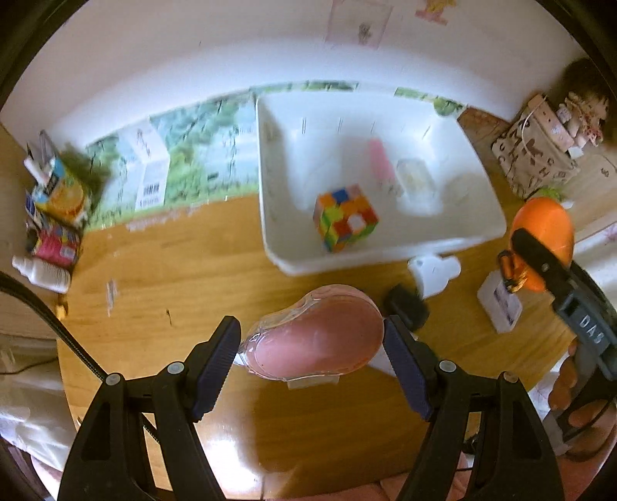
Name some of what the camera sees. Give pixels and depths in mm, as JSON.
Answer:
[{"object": "wooden table", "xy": [162, 270], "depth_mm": 280}]

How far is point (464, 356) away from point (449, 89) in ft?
1.398

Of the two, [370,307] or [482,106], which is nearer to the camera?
[370,307]

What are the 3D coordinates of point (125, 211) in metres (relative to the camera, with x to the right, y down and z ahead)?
(-0.302, -0.077, 0.299)

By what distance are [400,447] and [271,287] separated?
29.1cm

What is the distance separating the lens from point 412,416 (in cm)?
24.7

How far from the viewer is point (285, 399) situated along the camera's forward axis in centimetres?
24.8

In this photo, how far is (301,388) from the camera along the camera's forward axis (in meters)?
0.253

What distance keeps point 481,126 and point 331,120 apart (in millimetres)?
339

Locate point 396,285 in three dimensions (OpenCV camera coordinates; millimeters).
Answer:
(109, 34, 280)

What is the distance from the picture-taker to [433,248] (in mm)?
249

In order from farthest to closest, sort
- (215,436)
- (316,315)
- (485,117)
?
(485,117), (215,436), (316,315)

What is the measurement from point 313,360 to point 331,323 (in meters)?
0.023

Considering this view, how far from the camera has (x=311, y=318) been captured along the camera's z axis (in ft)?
0.360

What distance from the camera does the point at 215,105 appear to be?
261 mm

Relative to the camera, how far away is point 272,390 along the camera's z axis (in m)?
0.250

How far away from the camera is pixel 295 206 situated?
0.316m

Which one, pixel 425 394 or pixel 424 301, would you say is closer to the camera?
pixel 425 394
